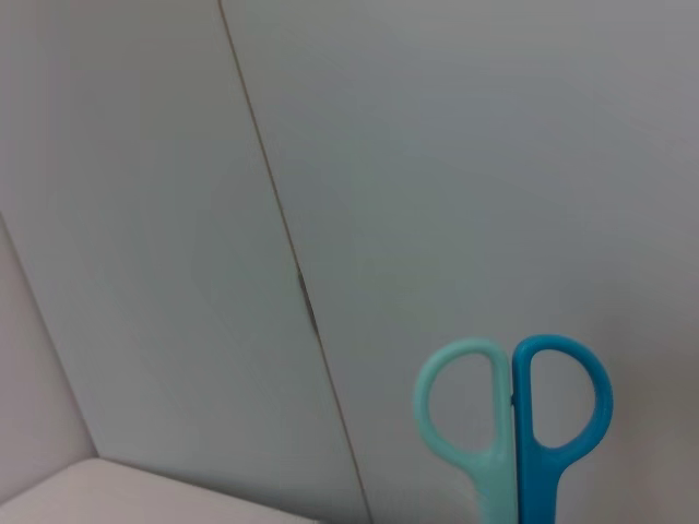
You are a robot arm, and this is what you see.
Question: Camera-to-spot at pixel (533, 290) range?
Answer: 35.2 cm.

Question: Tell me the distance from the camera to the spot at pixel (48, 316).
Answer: 71.8 cm.

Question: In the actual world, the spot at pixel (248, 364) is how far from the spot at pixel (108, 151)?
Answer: 21.3 cm.

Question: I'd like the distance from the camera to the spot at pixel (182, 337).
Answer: 57.8 cm.

